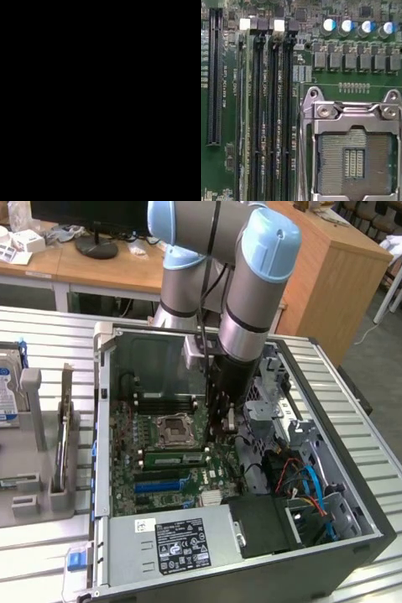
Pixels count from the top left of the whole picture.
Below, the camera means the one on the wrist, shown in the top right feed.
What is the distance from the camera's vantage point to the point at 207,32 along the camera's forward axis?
0.221 m

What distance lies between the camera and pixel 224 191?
20.9 centimetres

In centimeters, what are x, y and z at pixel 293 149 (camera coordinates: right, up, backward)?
(-0.5, -3.3, -22.3)

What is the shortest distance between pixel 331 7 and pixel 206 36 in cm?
9.0

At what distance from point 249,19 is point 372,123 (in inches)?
4.17

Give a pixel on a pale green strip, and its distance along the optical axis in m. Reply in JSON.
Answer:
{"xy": [246, 135], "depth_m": 0.217}

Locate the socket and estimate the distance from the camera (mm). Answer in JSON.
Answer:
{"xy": [356, 160], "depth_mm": 231}

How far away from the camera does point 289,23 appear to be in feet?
0.709

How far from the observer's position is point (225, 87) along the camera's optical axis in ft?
0.719

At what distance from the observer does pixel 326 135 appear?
0.228 meters

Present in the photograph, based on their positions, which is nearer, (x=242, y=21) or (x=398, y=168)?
(x=242, y=21)

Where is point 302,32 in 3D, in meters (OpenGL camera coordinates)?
(-0.001, 0.046, -0.236)

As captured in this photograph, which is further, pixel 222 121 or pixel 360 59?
pixel 360 59

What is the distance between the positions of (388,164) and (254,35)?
127 mm

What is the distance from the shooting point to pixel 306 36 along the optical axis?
0.237 m

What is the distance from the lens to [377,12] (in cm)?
25.1

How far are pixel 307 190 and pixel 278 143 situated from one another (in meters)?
0.038

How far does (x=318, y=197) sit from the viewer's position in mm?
220
